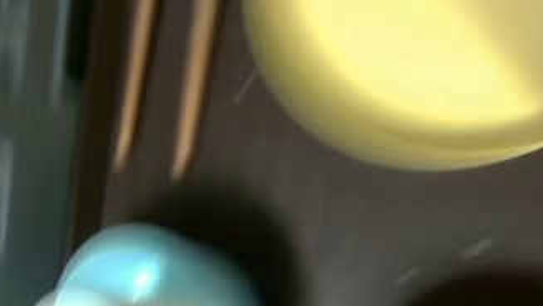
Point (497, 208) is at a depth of 22.8 centimeters.
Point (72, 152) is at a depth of 32.1 centimeters.
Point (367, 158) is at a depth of 25.4 centimeters.
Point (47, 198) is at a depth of 31.0 centimeters.
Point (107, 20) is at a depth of 32.4 centimeters.
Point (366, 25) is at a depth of 25.7 centimeters.
